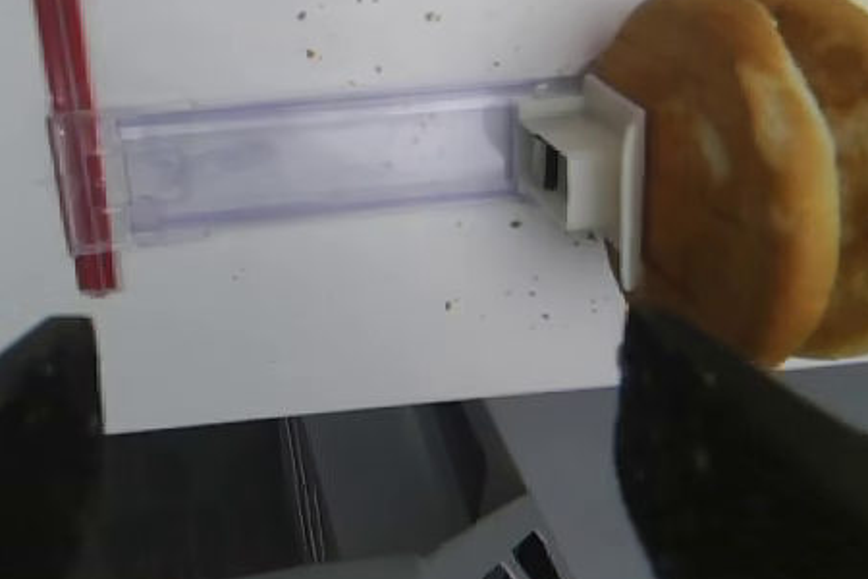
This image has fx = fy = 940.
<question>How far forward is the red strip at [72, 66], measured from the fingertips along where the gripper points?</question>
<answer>5.2 inches.</answer>
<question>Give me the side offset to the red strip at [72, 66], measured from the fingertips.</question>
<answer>Left: 2.8 inches.</answer>
